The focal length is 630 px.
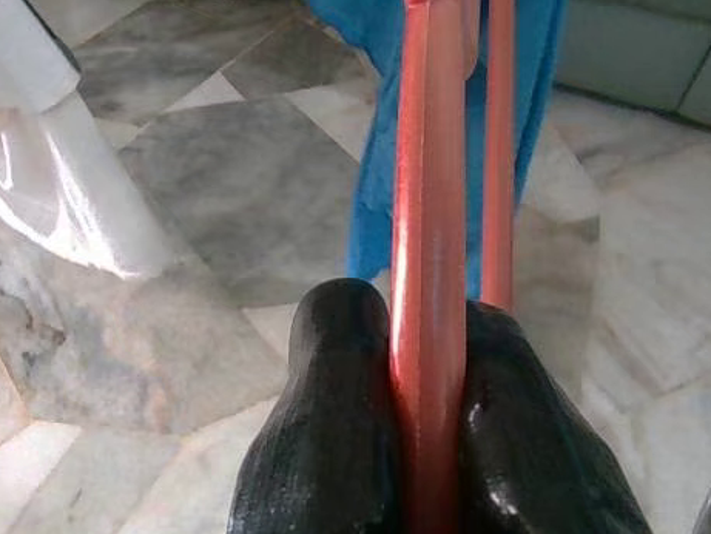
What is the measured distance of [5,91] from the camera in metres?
0.636

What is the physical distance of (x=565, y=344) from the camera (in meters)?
0.864

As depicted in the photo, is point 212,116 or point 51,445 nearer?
point 51,445

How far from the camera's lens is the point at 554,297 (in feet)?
2.973

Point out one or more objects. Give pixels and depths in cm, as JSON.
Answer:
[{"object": "pink bar", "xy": [424, 216], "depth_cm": 7.7}]

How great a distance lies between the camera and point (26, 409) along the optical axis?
85.1 centimetres

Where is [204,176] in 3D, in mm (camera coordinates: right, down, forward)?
(-255, -153, 1062)

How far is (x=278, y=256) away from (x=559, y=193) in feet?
1.522

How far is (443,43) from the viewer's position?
0.307 feet

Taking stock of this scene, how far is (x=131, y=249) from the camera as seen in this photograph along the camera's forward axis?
81.7 centimetres

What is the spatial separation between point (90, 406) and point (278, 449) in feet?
2.872

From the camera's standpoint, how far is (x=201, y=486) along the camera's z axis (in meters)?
0.773

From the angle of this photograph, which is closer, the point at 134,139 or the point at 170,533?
the point at 170,533

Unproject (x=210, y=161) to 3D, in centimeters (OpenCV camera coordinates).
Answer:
(-24.9, -18.2, 108.2)

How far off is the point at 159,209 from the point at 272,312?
0.936ft

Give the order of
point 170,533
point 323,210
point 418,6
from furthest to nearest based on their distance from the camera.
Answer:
point 323,210, point 170,533, point 418,6

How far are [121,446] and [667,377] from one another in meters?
0.732

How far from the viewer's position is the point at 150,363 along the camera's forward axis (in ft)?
2.867
